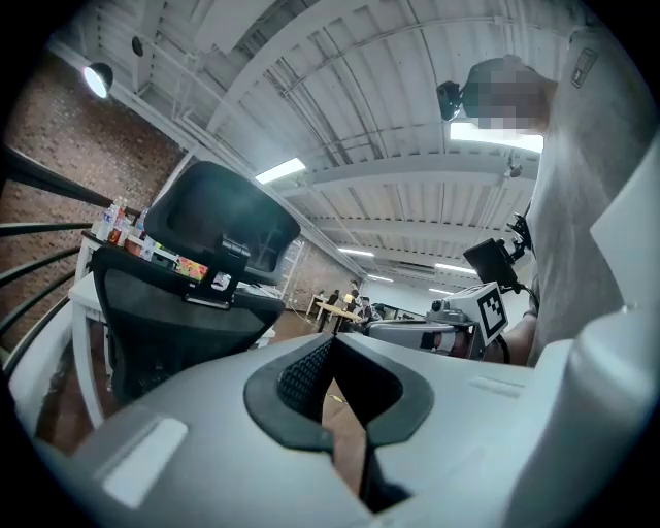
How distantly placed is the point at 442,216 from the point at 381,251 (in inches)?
97.31

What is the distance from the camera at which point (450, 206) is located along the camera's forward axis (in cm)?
223.8

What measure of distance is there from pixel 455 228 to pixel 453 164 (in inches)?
65.64

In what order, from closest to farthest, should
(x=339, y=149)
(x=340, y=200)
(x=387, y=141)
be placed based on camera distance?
(x=387, y=141) → (x=339, y=149) → (x=340, y=200)

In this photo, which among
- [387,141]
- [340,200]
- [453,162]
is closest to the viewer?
[453,162]

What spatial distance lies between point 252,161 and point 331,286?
15.779ft

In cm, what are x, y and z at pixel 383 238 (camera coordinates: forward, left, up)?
(437.2, -150.6, 65.4)

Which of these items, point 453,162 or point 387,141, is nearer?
point 453,162

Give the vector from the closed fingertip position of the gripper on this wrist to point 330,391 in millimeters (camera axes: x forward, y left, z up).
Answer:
(1340, 16, -1412)

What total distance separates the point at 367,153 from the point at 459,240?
2429 mm

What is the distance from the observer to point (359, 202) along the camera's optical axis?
3.207 m

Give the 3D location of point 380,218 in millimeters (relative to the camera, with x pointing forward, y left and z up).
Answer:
(3481, -1139, 1009)

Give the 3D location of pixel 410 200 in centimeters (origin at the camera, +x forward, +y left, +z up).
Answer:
(254.8, -144.7, 110.3)

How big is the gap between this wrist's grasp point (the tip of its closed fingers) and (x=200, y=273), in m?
0.722

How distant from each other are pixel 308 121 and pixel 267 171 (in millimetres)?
966

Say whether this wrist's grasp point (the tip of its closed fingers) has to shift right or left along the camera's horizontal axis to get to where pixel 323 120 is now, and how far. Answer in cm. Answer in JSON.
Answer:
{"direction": "left", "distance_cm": 11.2}

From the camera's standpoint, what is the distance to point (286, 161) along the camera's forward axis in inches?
72.56

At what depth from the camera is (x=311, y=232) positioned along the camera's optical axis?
15.706 ft

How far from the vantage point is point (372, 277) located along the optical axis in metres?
5.008

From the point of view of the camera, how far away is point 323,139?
1.954m

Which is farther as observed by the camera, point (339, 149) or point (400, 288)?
point (400, 288)

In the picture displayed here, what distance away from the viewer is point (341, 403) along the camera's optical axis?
4.176 feet

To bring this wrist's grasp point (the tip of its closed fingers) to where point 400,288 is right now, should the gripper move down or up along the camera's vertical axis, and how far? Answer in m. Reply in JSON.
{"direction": "down", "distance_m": 0.822}

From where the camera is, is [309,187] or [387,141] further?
[309,187]

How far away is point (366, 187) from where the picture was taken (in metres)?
2.669

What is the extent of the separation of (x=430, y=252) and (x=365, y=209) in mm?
2342

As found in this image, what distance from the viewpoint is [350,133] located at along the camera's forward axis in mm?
1728
